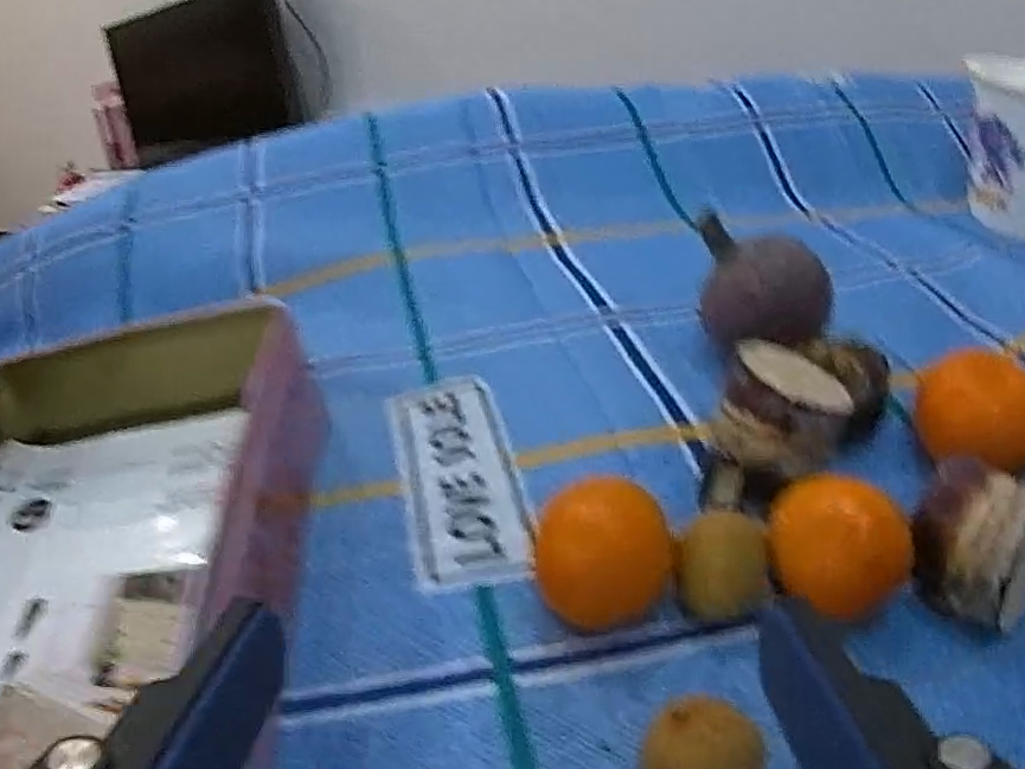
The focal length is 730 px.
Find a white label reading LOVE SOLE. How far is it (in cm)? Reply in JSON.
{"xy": [469, 517], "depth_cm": 21.7}
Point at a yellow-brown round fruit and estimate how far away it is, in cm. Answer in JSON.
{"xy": [700, 763], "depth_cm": 12.9}
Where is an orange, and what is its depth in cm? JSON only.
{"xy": [838, 533], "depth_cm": 16.0}
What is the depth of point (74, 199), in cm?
191.1
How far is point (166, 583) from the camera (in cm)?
20.4
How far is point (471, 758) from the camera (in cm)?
15.3
